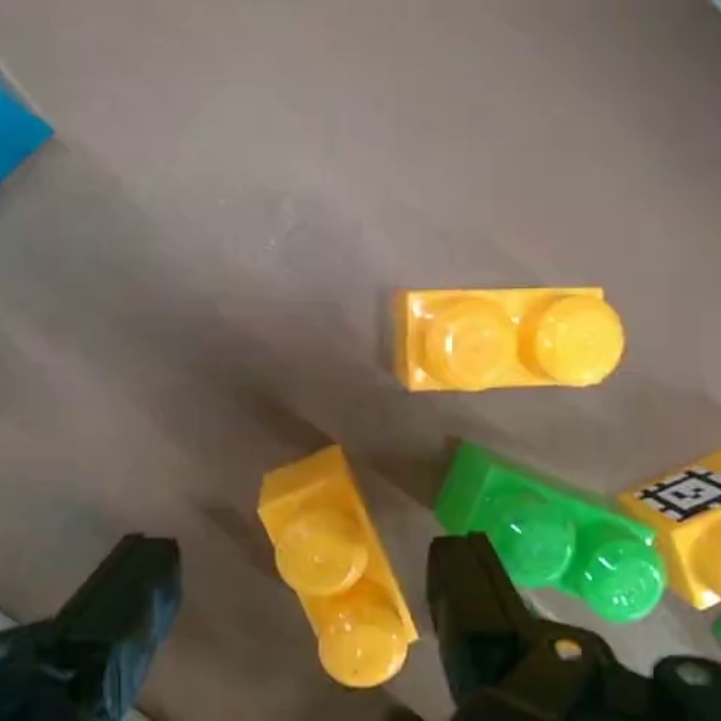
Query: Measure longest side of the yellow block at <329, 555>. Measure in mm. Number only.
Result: 75
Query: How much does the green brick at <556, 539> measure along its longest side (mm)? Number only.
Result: 75
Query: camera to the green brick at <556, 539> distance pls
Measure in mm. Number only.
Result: 169
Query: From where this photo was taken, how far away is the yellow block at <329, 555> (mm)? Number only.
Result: 165
